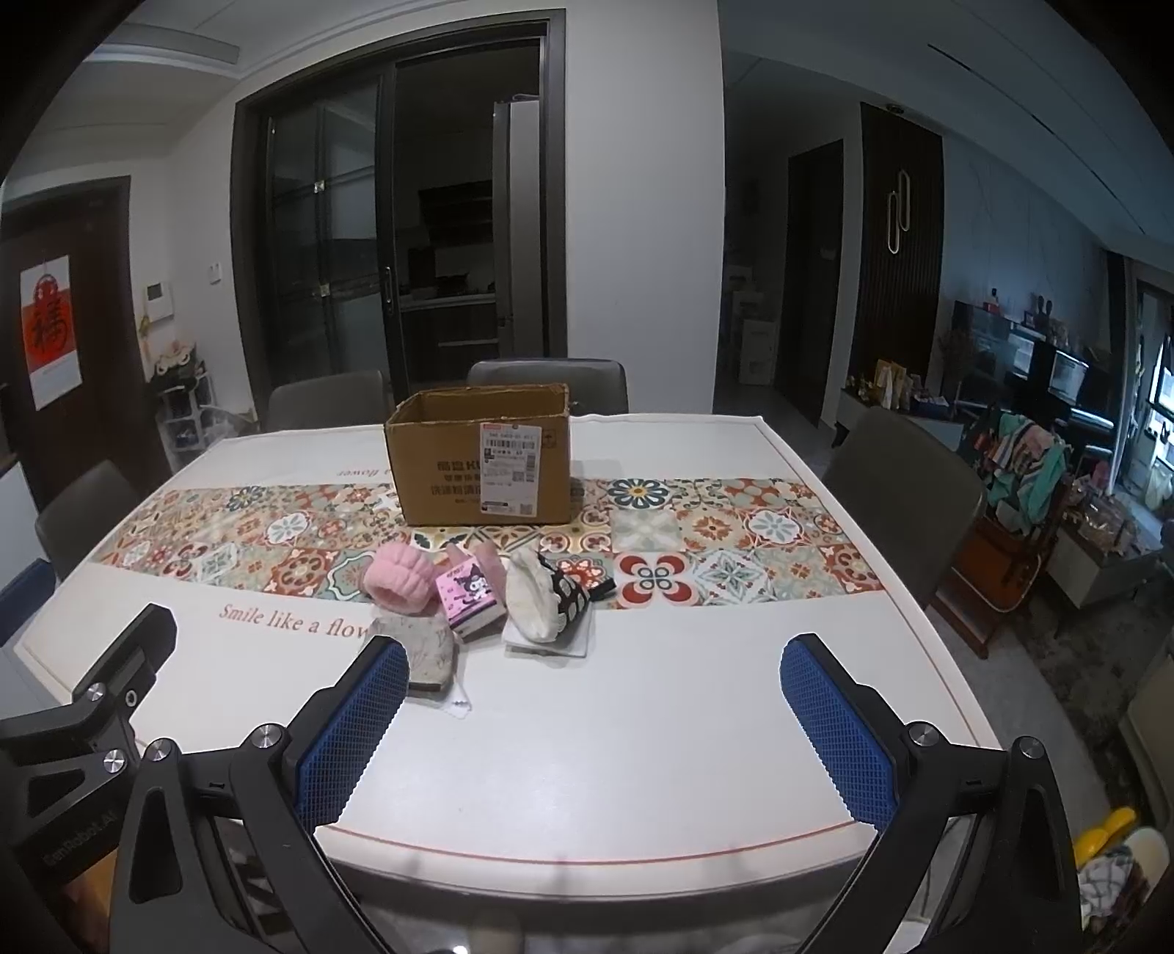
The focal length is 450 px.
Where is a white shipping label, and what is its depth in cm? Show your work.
Position in the image: (511, 448)
Edge pixels: (481, 468), (538, 471)
Size in the image = √((538 − 481)² + (471 − 468)²) = 57 px
Real size ≈ 7.1 cm
Depth = focal length × real size / size in the image = 450 × 7.1 / 57 = 56.1 cm
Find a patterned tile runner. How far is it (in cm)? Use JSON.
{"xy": [711, 541], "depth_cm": 55.9}
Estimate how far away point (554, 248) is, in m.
1.460
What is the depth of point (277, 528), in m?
0.583
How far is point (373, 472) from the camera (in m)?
0.737
